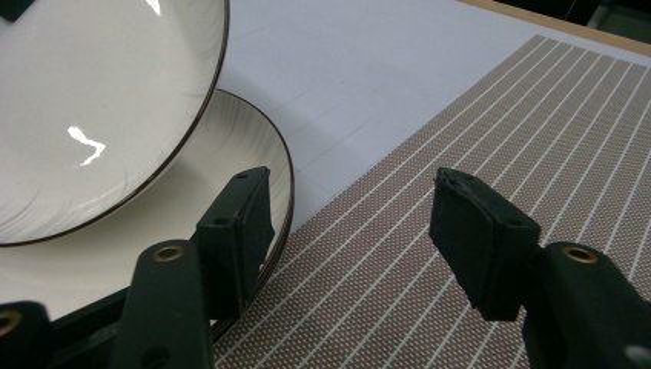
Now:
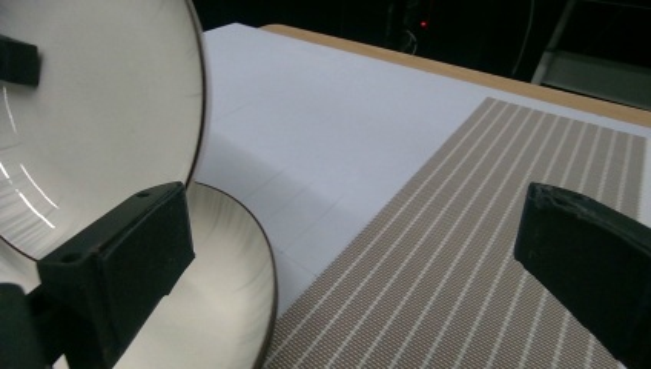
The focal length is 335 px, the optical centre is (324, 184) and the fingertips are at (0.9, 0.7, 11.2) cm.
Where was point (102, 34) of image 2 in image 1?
out of view
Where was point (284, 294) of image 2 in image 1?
[300, 210]
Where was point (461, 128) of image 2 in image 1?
[503, 64]
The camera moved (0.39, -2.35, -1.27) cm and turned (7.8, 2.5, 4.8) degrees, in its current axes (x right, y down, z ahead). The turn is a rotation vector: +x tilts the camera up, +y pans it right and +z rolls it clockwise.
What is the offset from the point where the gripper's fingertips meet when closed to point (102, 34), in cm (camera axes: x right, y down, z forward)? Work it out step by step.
In image 1: out of view, so can't triangulate
Estimated depth ≈ 17.2 cm
Right of the camera ≈ -11.6 cm
Down from the camera ≈ -7.8 cm
Offset = (right, down, depth) - fingertips = (-11.6, -7.8, 17.2) - (0.9, 0.7, 11.2) = (-12.5, -8.5, 6.0) cm
Between the fingers? no
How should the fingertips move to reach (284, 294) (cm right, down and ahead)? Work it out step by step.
In image 1: (300, 210)
Lens distortion: small
With the camera's turn undone = (300, 210) rotated by (-7.8, -2.5, -4.8) degrees = (289, 259)
Parallax in y = 259 - 294 = -35 px
Pixels from centre = 259 - 184 = 75 px
Depth = (focal length · move down - pixels from centre · move ahead) / parallax = (335 · (-2.35) - 75 · (-1.27)) / (-35) = (-787.25 - (-95.25)) / (-35) = -692 / (-35) = 19.8 cm
Right of the camera = (x - centre x) · depth / focal length = (284 - 324) · 19.8 / 335 = -2.4 cm
Down from the camera = (y - centre y) · depth / focal length = (294 - 184) · 19.8 / 335 = 6.5 cm
Offset = (right, down, depth) - fingertips = (-2.4, 6.5, 19.8) - (0.9, 0.7, 11.2) = (-3.3, 5.8, 8.6) cm
Between the fingers? no
